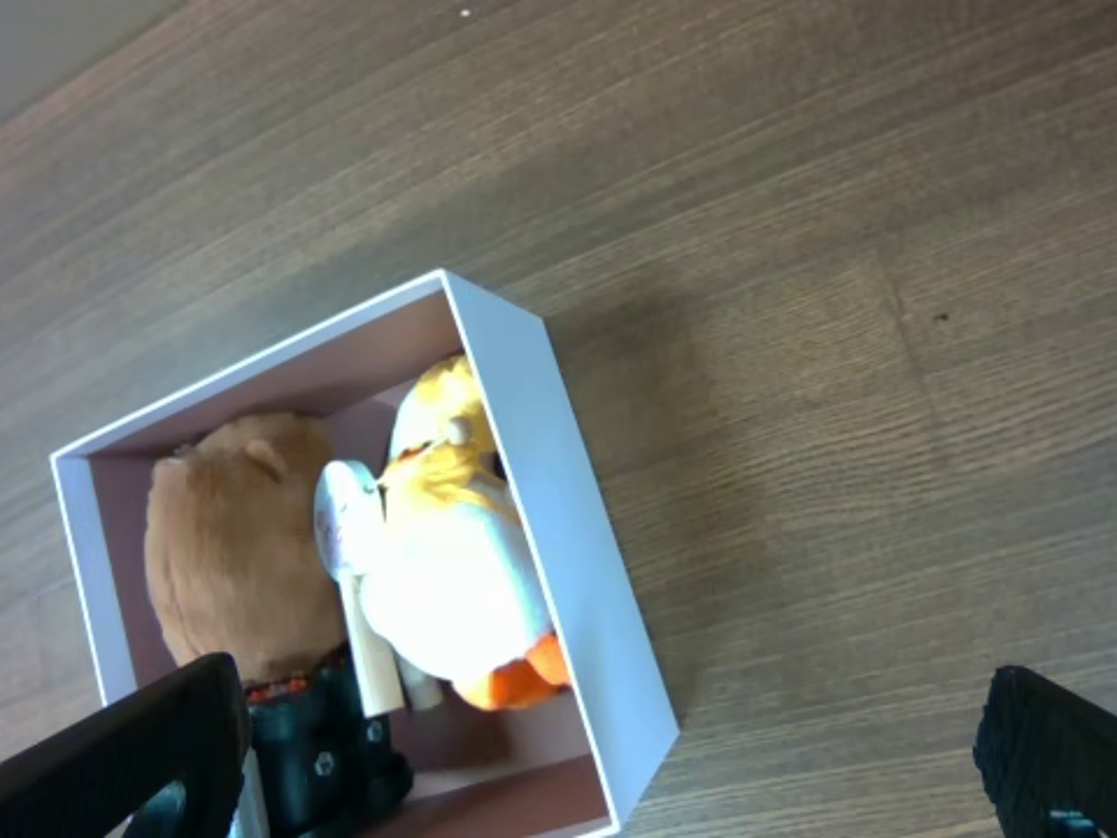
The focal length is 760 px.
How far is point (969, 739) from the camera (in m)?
0.286
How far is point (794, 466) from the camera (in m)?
0.311
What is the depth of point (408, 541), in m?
0.278
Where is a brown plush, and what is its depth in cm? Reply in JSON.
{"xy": [243, 590], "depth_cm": 28.5}
